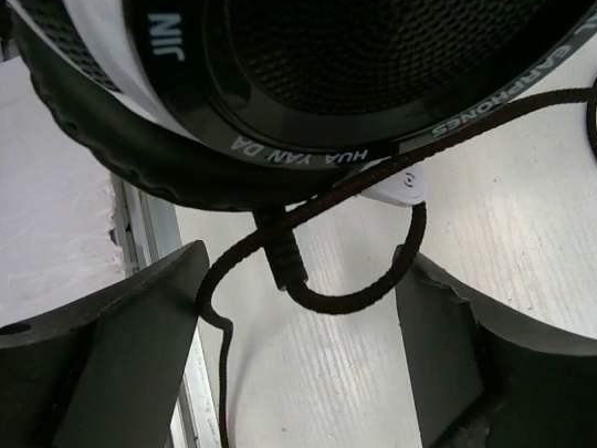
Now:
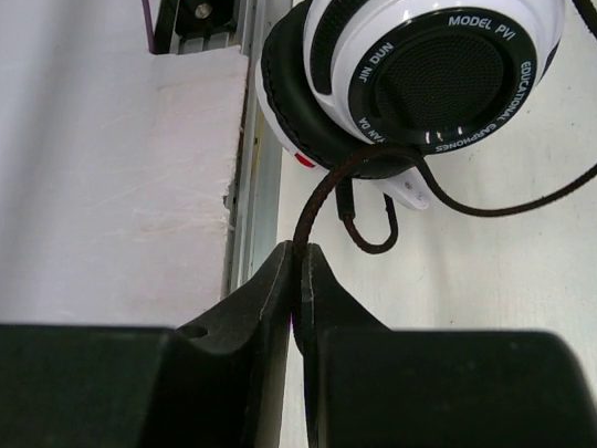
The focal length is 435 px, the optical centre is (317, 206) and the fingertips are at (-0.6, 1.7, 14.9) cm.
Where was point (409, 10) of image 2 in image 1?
out of view
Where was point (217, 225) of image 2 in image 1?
[111, 269]
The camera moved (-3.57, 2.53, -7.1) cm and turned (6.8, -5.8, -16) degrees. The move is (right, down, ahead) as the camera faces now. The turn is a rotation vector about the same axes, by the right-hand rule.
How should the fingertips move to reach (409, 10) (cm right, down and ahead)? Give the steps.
In image 1: out of view, so can't triangulate
Depth by eye ≈ 13.1 cm
Right of the camera = (x - centre x) * depth / focal length = (409 - 317) * 13.1 / 435 = 2.8 cm
Down from the camera = (y - centre y) * depth / focal length = (10 - 206) * 13.1 / 435 = -5.9 cm
From the fingertips = (right, down, depth) - fingertips = (2.8, -5.9, 13.1) - (-0.6, 1.7, 14.9) = (3.4, -7.6, -1.8) cm
Between the fingers? no
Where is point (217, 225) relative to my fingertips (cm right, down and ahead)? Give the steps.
In image 1: (111, 269)
Lens distortion: small
Corrected for the turn = (111, 269) rotated by (-6.8, 5.8, 16) degrees = (143, 266)
Parallax in x = 143 - 217 = -74 px
Pixels from centre = 143 - 317 = -174 px
Depth = (focal length * move right - pixels from centre * move ahead) / parallax = (435 * (-3.57) - (-174) * (-7.1)) / (-74) = (-1552.95 - 1235.4) / (-74) = -2788.35 / (-74) = 37.7 cm
Right of the camera = (x - centre x) * depth / focal length = (217 - 317) * 37.7 / 435 = -8.7 cm
Down from the camera = (y - centre y) * depth / focal length = (225 - 206) * 37.7 / 435 = 1.6 cm
From the fingertips = (right, down, depth) - fingertips = (-8.7, 1.6, 37.7) - (-0.6, 1.7, 14.9) = (-8.1, -0.1, 22.8) cm
Between the fingers? no
